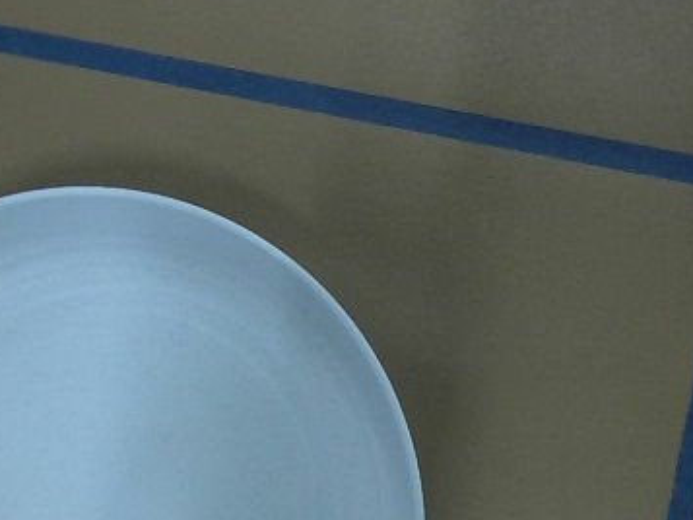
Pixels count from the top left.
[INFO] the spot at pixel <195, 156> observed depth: 33.2 centimeters
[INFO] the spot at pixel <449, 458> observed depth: 31.1 centimeters
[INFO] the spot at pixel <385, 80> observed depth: 32.3 centimeters
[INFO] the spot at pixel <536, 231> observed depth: 31.1 centimeters
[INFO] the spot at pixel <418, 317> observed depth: 31.6 centimeters
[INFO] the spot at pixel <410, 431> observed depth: 31.4 centimeters
